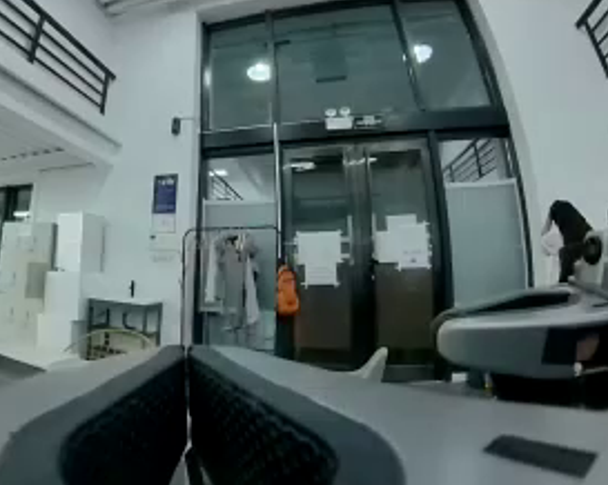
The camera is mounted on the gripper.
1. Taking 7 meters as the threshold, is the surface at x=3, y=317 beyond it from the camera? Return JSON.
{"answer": false}
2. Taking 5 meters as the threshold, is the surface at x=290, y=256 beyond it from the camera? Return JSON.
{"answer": false}
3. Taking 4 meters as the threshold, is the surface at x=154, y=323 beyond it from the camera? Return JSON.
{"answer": false}
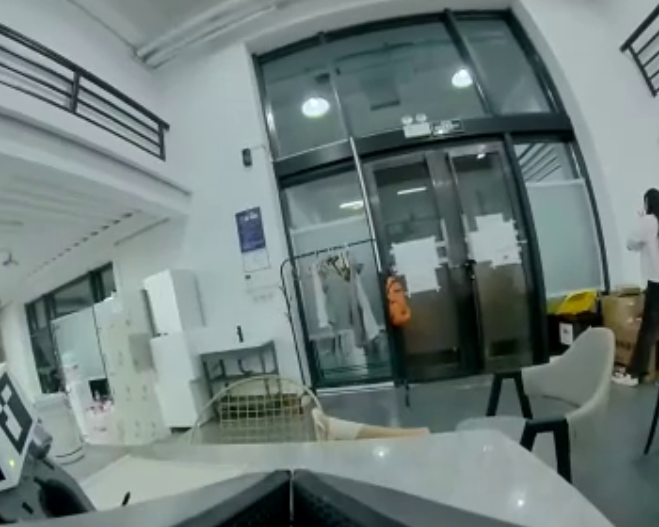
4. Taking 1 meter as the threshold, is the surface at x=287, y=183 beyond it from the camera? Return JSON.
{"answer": true}
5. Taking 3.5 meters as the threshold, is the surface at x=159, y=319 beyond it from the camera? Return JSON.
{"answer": false}
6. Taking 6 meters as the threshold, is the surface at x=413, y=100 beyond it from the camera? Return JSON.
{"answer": false}
